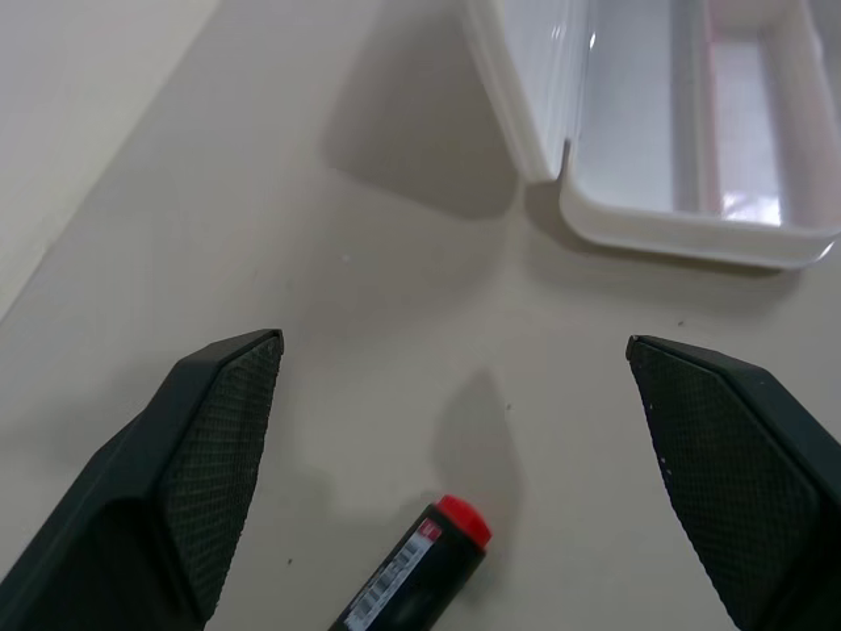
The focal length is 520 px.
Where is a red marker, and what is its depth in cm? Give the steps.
Position in the image: (418, 580)
Edge pixels: (387, 557), (447, 606)
Apparent size = sqrt((447 - 387)^2 + (606 - 557)^2) = 77 px
Actual size: about 1.9 cm
Distance = focal length * actual size / apparent size = 520 * 1.9 / 77 = 12.8 cm
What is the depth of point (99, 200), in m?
0.241
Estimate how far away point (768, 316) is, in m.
0.167
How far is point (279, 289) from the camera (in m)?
0.192
